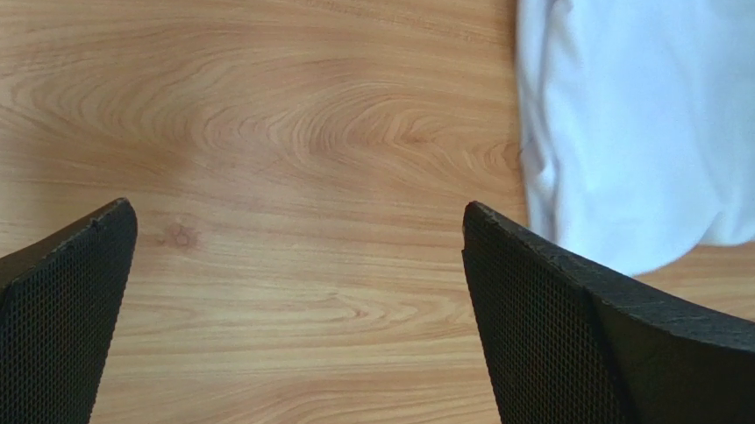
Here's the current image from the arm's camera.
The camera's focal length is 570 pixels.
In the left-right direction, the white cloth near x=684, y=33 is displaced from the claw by 25cm to the right.
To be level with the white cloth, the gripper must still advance 21cm.
